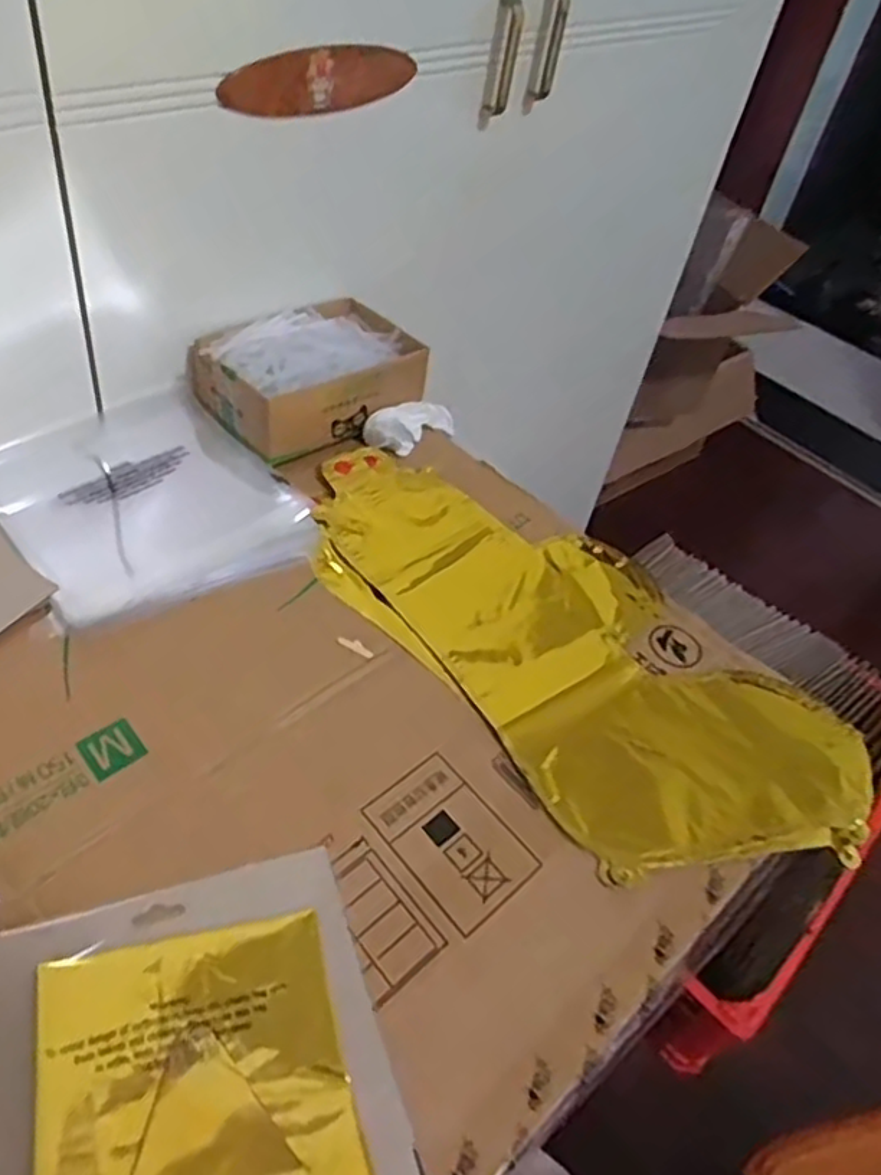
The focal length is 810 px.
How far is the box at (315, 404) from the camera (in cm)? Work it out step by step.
Endpoints: (210, 416), (418, 341)
Physical span ≈ 20.5 cm
Apparent span = sqrt((418 - 210)^2 + (416 - 341)^2) = 221 px
Depth = focal length * physical span / apparent span = 810 * 20.5 / 221 = 75.1 cm
